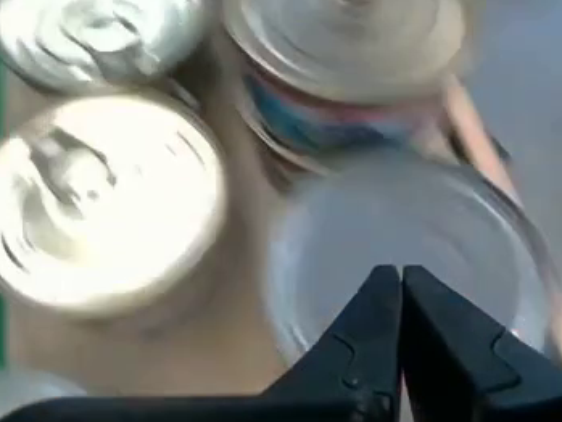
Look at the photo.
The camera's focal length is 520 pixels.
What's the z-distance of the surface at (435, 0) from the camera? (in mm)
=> I'd say 174 mm.
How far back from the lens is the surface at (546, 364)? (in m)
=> 0.061 m.
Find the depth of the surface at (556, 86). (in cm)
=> 135.7 cm, roughly.
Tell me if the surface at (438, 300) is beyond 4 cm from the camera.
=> Yes.
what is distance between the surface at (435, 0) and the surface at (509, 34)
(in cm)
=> Best guess: 148.8 cm.
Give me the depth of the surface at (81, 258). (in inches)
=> I'd estimate 7.3 in.
